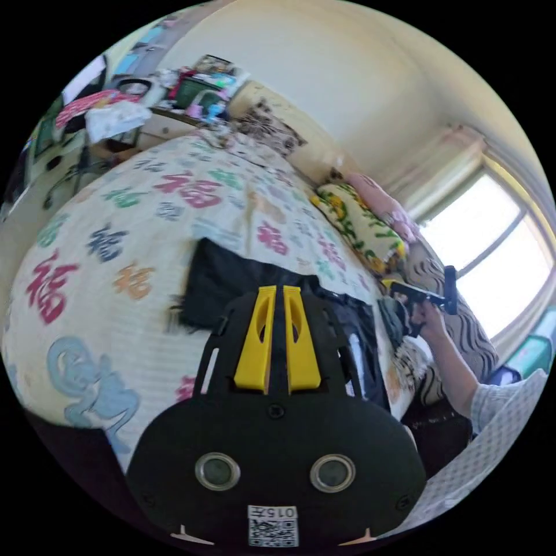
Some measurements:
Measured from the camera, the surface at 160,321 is 24.1 cm away.
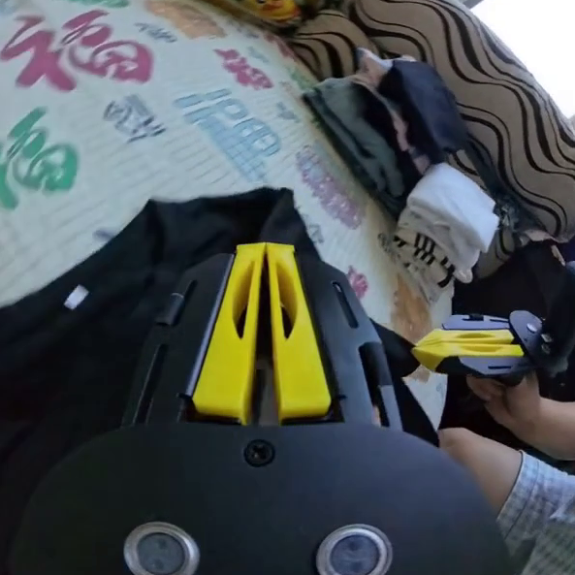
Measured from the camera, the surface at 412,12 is 56.7 cm away.
